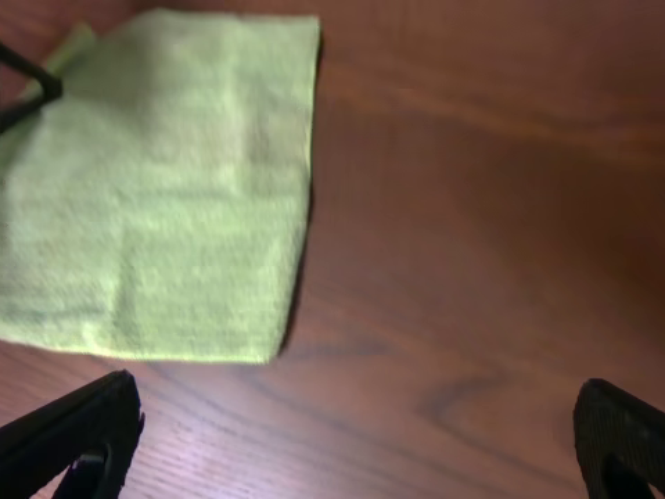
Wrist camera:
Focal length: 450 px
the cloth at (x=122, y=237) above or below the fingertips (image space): above
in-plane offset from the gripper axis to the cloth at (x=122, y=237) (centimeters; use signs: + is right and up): (-18.9, -7.2)
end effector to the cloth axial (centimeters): 26.1
